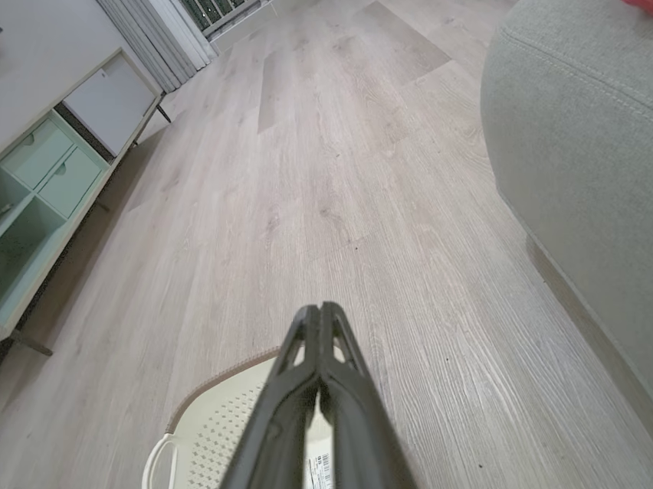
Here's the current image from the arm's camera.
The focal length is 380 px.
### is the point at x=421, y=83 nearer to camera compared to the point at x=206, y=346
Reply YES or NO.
NO

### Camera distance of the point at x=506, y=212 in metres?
About 0.70 m from the camera.

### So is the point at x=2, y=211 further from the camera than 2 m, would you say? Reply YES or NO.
NO

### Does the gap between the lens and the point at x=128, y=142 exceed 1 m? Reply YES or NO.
YES

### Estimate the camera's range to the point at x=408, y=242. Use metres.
It's roughly 0.77 m from the lens.

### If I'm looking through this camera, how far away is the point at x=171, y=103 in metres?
Depth: 3.24 m.

